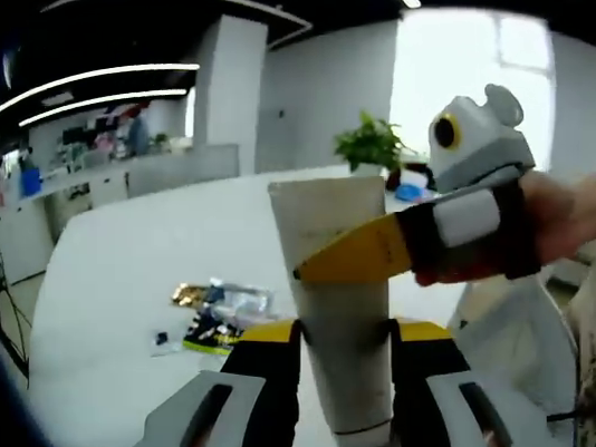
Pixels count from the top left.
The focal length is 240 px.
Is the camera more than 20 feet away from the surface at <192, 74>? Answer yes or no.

no

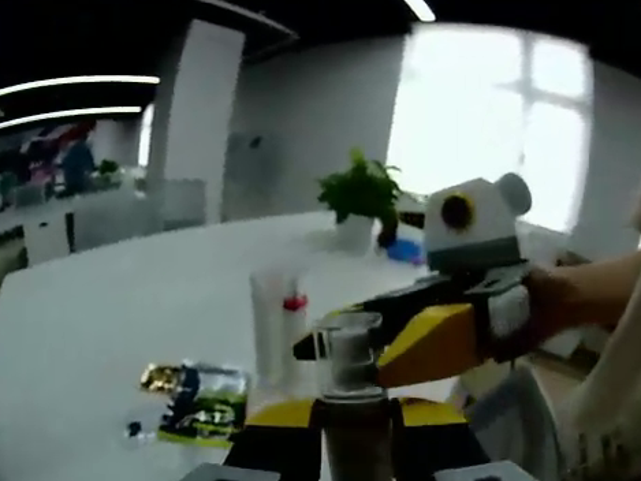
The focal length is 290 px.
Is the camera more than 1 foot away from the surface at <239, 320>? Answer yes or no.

yes

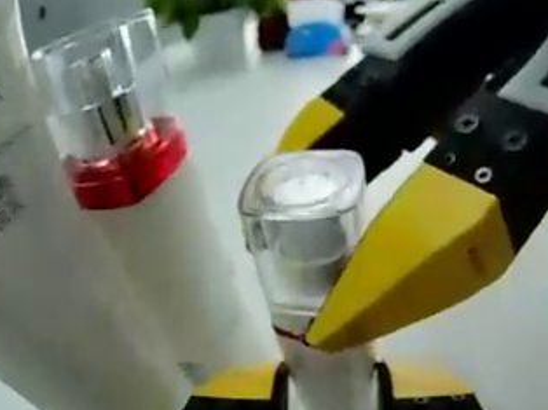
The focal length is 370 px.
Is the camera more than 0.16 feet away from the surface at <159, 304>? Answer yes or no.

yes

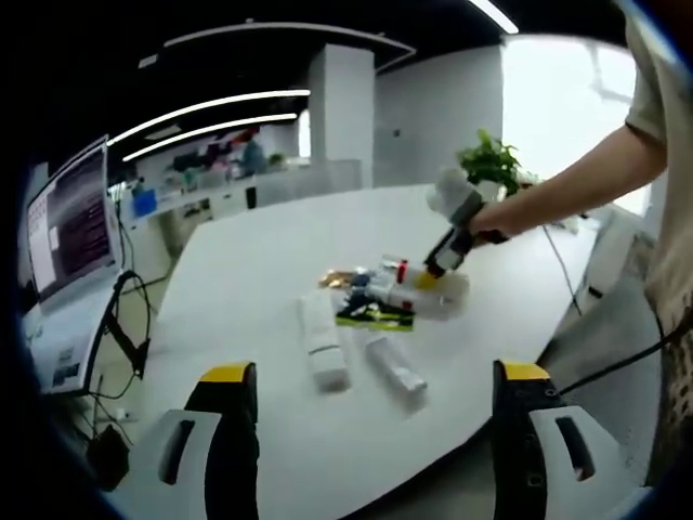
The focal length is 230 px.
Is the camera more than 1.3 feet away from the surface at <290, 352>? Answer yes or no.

no

